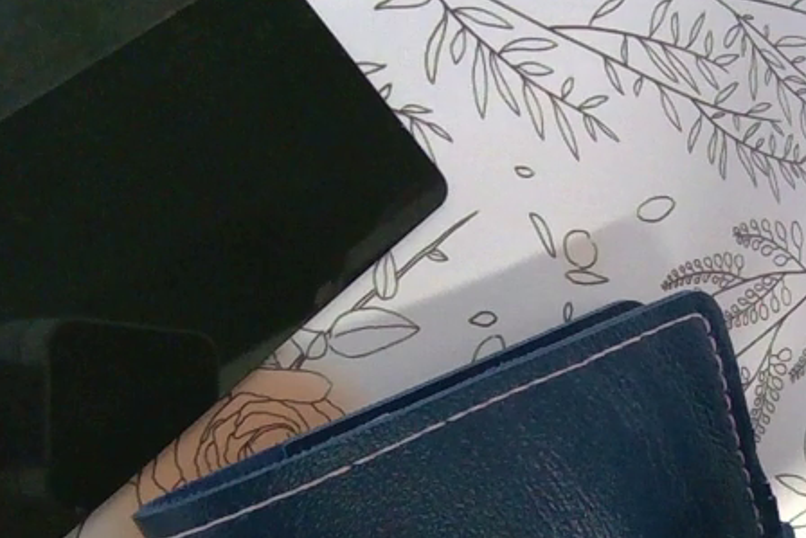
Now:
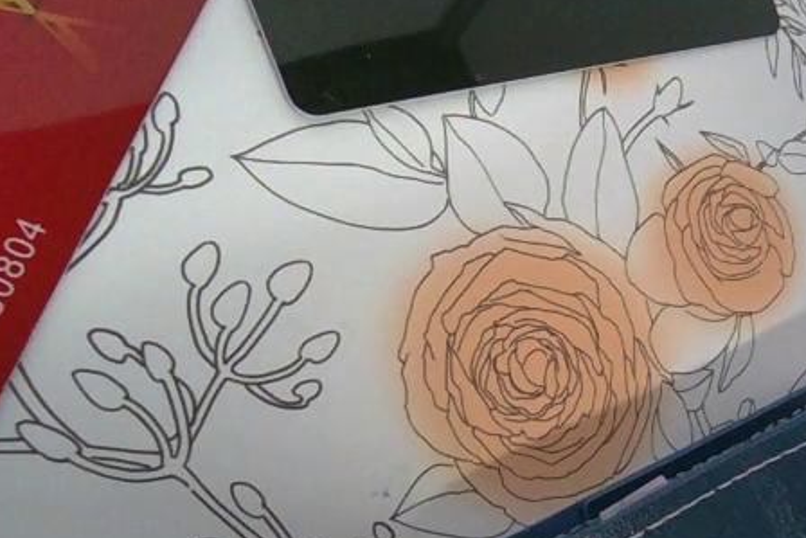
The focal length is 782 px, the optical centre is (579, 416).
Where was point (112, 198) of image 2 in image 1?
out of view
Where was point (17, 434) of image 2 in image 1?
out of view
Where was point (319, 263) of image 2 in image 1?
out of view
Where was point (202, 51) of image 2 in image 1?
out of view
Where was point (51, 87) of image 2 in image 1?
out of view
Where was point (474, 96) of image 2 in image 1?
out of view
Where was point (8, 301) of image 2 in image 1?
out of view
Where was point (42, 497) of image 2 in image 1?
out of view
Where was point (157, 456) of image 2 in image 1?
out of view
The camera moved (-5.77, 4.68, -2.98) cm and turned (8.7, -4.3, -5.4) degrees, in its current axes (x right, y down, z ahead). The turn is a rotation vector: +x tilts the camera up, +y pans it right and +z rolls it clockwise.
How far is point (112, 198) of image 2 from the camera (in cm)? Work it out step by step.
In image 1: out of view, so can't triangulate
Depth ≈ 8.4 cm
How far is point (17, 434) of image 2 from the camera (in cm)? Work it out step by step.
In image 1: out of view, so can't triangulate
Depth ≈ 7.9 cm
